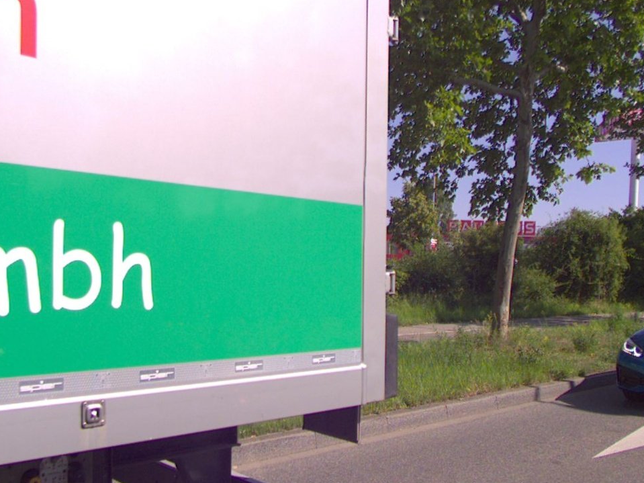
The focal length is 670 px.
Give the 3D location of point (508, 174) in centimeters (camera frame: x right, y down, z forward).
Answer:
(378, -131, 1446)

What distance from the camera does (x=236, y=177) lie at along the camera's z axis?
176 cm

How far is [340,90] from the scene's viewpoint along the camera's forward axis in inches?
85.0

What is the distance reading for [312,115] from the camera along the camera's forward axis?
1958mm

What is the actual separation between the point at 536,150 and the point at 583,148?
952mm

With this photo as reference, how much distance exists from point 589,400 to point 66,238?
8.32 m

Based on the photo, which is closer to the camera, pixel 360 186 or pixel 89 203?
pixel 89 203

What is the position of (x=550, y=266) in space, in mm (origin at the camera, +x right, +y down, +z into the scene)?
(9736, 1082, 30272)

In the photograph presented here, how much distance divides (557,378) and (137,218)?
8805 millimetres

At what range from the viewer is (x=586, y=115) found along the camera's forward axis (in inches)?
559

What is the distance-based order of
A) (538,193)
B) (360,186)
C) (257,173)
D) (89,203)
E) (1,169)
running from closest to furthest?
(1,169) < (89,203) < (257,173) < (360,186) < (538,193)

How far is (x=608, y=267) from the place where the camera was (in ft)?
94.8

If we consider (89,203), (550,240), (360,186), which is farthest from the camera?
(550,240)

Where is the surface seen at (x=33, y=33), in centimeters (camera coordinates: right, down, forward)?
(-63, -44, 141)

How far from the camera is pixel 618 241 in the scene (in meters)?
28.6

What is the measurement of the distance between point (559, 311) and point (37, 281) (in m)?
26.7

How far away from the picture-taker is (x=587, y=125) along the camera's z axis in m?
13.1

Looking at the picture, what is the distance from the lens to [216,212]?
1.92 meters

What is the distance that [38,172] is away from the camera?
4.59 feet

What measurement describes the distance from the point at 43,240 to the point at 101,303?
0.41 metres

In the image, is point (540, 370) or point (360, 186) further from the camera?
point (540, 370)

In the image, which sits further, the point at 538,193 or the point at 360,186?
the point at 538,193

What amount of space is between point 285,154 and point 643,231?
3510cm
